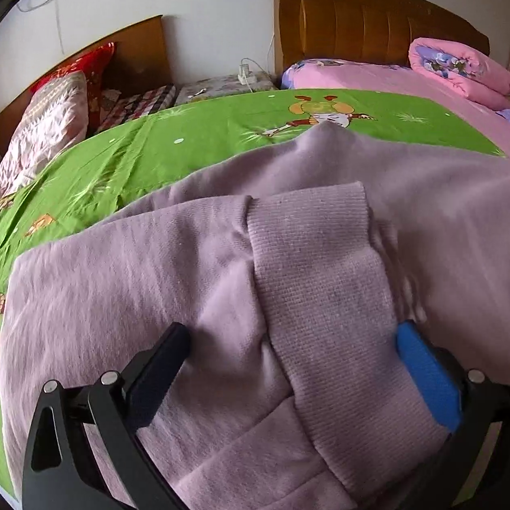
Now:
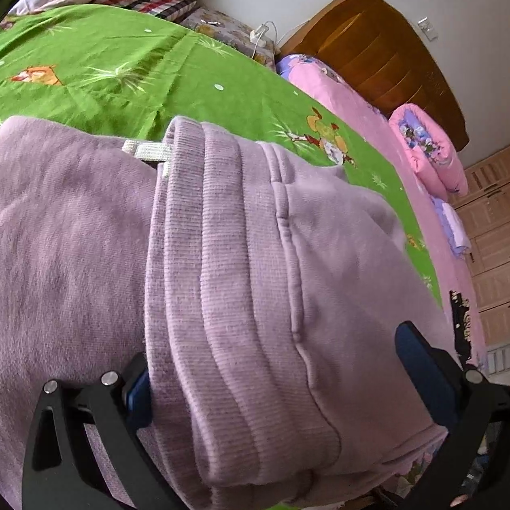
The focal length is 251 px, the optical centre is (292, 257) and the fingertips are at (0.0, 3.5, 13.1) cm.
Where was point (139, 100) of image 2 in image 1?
[105, 197]
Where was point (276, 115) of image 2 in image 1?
[245, 125]
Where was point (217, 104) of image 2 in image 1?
[176, 154]
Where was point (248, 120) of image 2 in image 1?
[211, 147]
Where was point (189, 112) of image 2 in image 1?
[149, 177]
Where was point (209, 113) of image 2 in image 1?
[168, 167]
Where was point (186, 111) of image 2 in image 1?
[146, 178]
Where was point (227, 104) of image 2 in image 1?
[187, 148]
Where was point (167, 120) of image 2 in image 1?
[129, 196]
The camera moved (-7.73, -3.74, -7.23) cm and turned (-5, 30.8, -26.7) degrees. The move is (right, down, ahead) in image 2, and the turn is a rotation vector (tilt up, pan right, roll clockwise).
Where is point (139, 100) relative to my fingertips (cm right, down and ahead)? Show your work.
Same point in image 1: (105, 197)
Lens distortion: too large to triangulate
Depth by eye ≈ 14.5 cm
Right of the camera ≈ -12.4 cm
Down from the camera ≈ -12.7 cm
Offset = (right, down, depth) - fingertips = (-12.4, -12.7, 14.5) - (0.0, 3.5, 13.1) = (-12.4, -16.2, 1.4) cm
Between the fingers? no
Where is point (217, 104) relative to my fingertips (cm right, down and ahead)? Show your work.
Same point in image 1: (176, 154)
Lens distortion: significant, but it mostly cancels in the depth
Corrected for the turn = (176, 154) rotated by (5, -30.8, 26.7) degrees = (41, -39)
Disparity in x = 41 - 217 = -176 px
Pixels from centre = 41 - 292 = -251 px
Depth = (focal length · move right - pixels from centre · move ahead) / disparity = (251 · (-7.73) - (-251) · (-7.23)) / (-176) = (-1940.23 - 1814.73) / (-176) = -3754.96 / (-176) = 21.3 cm
Right of the camera ≈ -7.7 cm
Down from the camera ≈ -15.6 cm
Offset = (right, down, depth) - fingertips = (-7.7, -15.6, 21.3) - (0.0, 3.5, 13.1) = (-7.7, -19.1, 8.2) cm
Between the fingers? no
